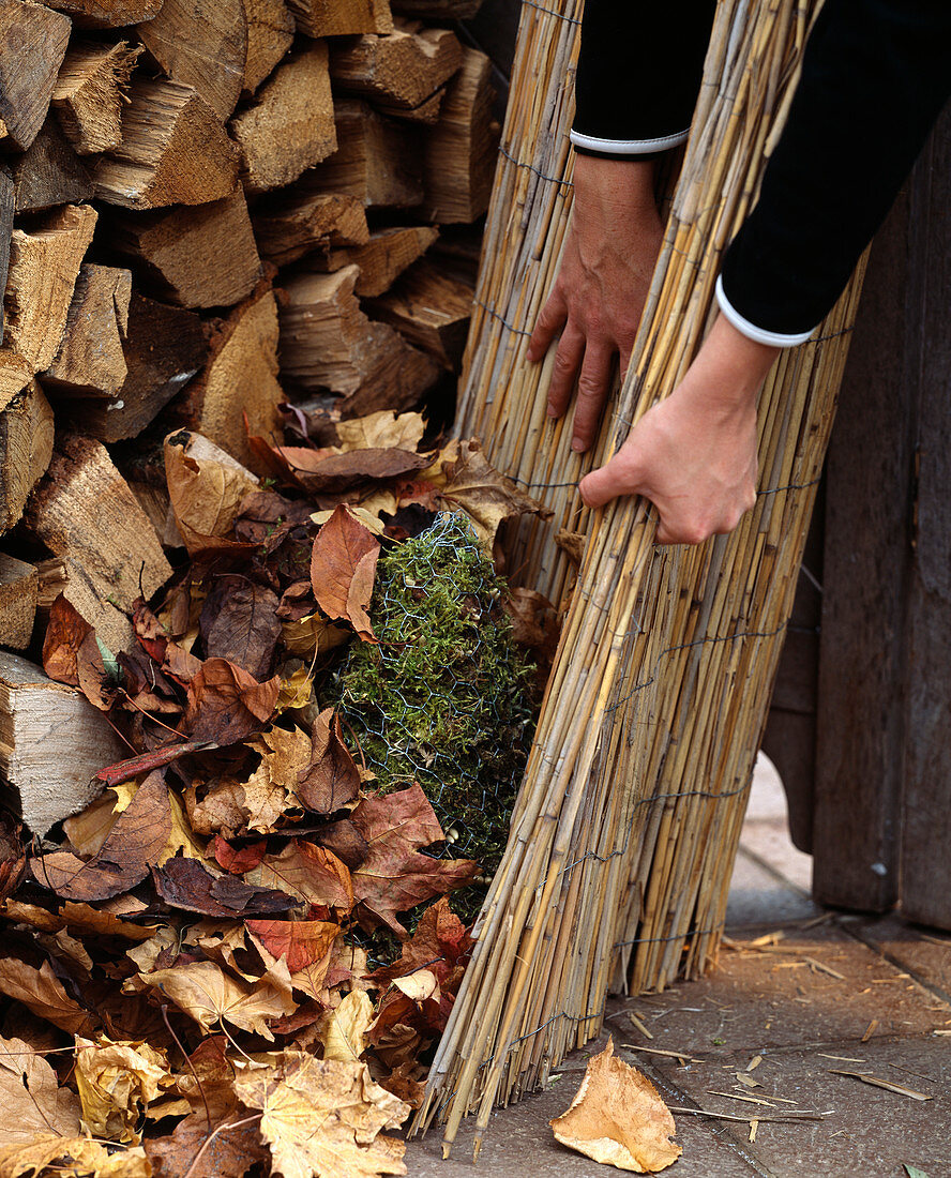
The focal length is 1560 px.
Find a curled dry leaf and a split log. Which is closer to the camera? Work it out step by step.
Curled dry leaf: at (217, 996), depth ≈ 84.4 cm
Split log: at (238, 379), depth ≈ 102.0 cm
Depths: 84.4 < 102.0
Closer: curled dry leaf
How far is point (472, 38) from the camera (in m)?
1.119
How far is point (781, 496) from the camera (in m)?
0.980
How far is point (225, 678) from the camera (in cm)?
91.1
